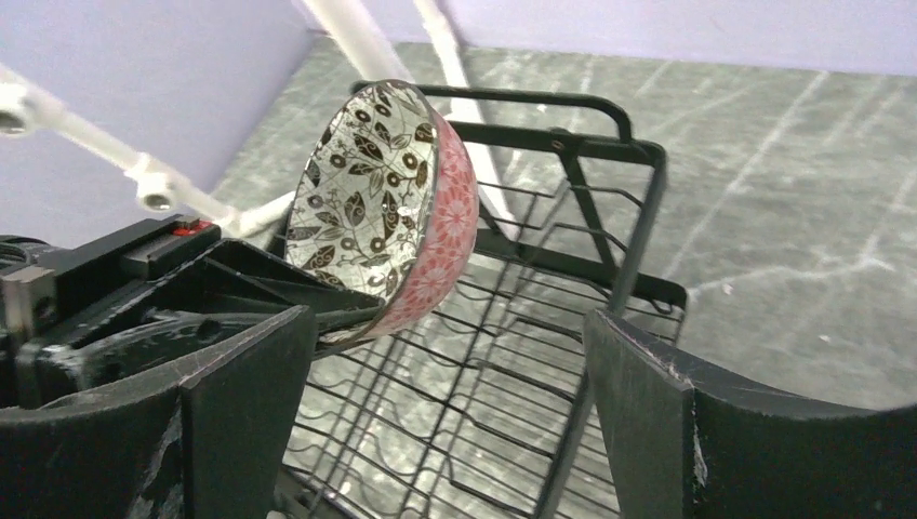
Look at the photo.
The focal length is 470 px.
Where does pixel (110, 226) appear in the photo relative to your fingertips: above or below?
Above

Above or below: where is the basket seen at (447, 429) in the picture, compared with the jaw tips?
Below

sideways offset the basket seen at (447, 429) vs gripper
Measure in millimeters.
Left: 14 mm

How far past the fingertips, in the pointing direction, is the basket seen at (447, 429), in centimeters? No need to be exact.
About 8 cm

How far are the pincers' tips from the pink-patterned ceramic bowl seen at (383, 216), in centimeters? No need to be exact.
About 10 cm

